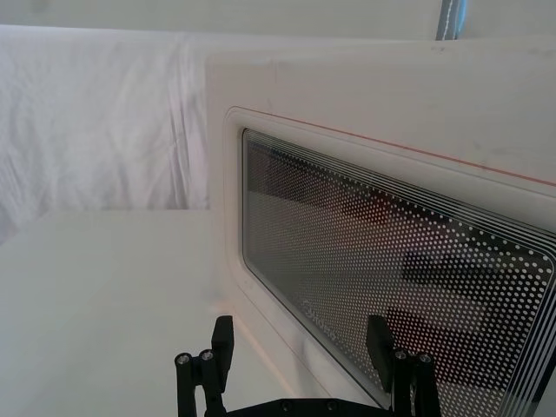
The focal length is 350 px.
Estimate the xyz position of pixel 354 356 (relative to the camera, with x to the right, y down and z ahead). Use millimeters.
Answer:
(45, 89, 208)

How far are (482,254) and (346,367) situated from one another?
10.9 cm

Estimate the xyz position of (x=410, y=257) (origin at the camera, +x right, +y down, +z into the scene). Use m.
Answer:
(0.064, 0.024, 0.169)

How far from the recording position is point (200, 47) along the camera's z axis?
60.4 cm

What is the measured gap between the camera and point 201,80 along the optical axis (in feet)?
2.041

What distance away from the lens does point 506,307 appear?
0.133 metres

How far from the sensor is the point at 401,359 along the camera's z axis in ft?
0.487

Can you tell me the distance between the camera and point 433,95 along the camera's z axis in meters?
0.131

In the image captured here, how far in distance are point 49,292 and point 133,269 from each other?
9.3cm

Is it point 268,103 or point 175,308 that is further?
point 175,308

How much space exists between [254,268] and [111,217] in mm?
394

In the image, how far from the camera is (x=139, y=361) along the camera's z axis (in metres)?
0.310

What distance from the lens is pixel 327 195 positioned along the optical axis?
0.200 meters

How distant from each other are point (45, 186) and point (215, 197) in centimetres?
50.5

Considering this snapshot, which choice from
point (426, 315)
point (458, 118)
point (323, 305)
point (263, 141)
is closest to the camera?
point (458, 118)

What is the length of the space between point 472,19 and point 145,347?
1.029 m

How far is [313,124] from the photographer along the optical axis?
19.1cm

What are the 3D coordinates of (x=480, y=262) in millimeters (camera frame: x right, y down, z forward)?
(87, 23, 148)

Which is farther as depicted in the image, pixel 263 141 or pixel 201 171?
pixel 201 171

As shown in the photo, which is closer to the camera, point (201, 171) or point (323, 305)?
point (323, 305)

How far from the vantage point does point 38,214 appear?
669mm

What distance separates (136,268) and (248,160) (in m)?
0.267

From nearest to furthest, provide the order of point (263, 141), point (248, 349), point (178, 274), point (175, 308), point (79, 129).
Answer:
1. point (263, 141)
2. point (248, 349)
3. point (175, 308)
4. point (178, 274)
5. point (79, 129)
